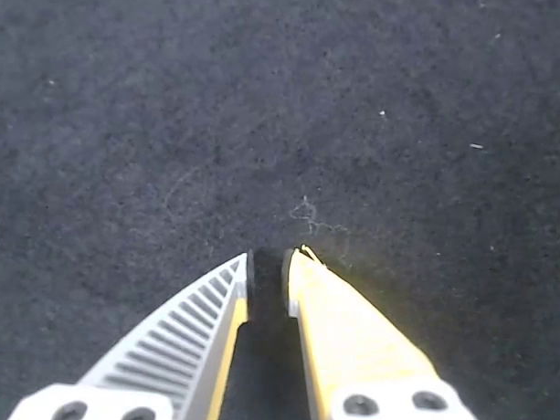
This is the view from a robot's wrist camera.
Give me the depth of the cloth near (265, 100). (in cm) Digits only.
Answer: 12.1
Checking: how far is the surface at (119, 358) from my camera right now? (in cm) Digits only.
Answer: 8.6
Can you see whether the surface at (291, 180) or the surface at (424, 389) is farther from the camera?
Answer: surface at (291, 180)
How far is the surface at (554, 95) from the surface at (155, 157)? (in cm) Digits only.
Answer: 11.8
From the camera, how far is the surface at (155, 157)? (in cm) Digits only.
Answer: 12.5
